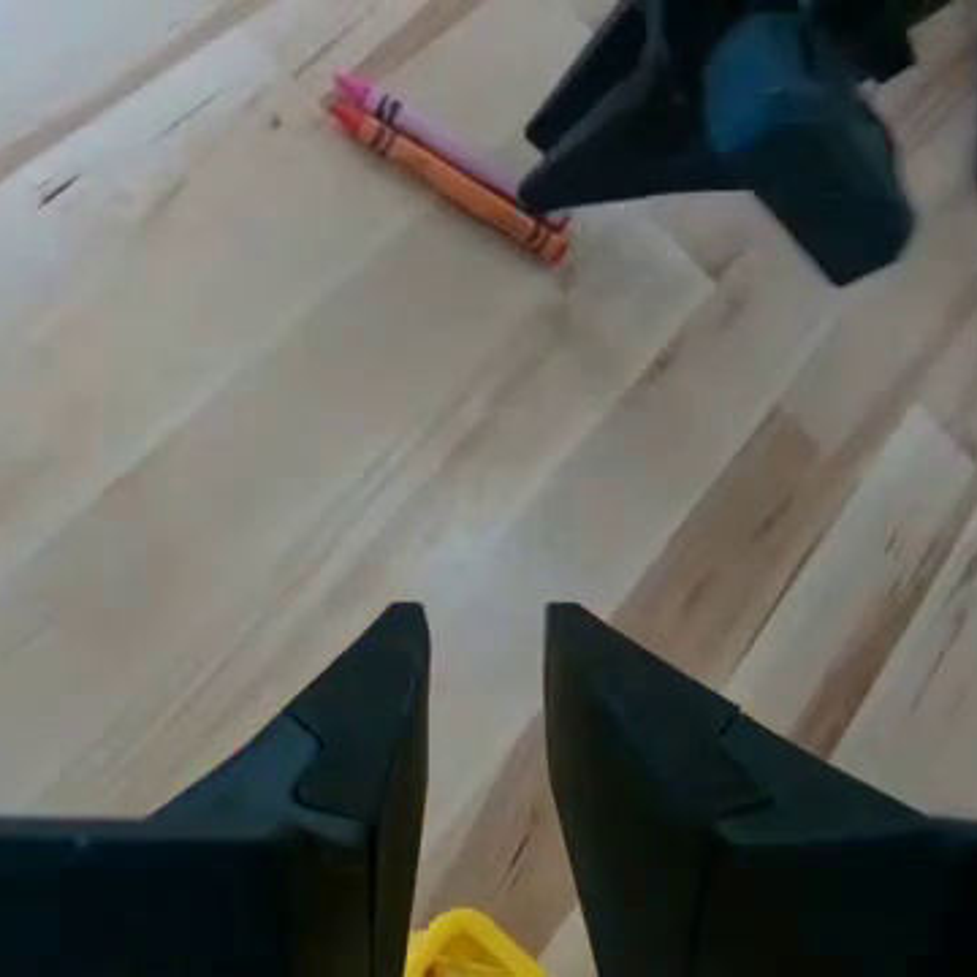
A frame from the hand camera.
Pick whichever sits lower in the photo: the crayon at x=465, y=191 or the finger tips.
The finger tips

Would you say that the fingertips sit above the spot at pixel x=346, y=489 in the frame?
No

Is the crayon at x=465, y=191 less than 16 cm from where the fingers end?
No

